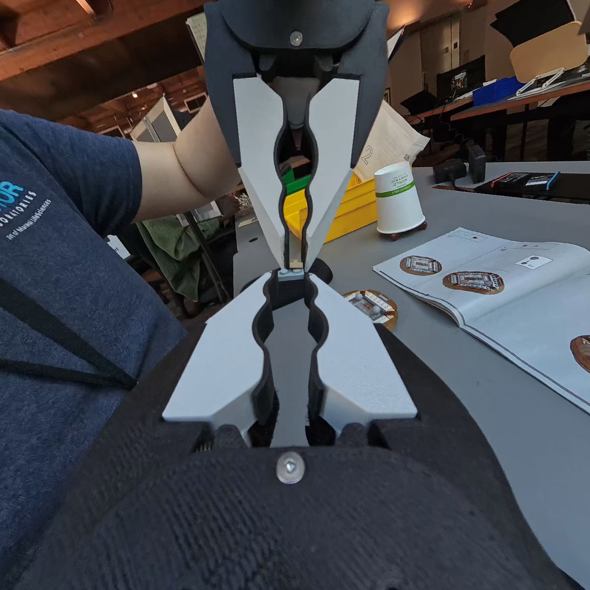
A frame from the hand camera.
How far off is the yellow bin at (348, 207) from the grey plate at (290, 273)? Answer in millimetres. Number only.
477
Work out how far the grey plate at (290, 273) is from the camera's viewpoint. Answer in millimetres. Number only.
148
Determine whether the upturned paper cup at (399, 201) or the spot at (420, 100) is closer to the camera.
upturned paper cup at (399, 201)
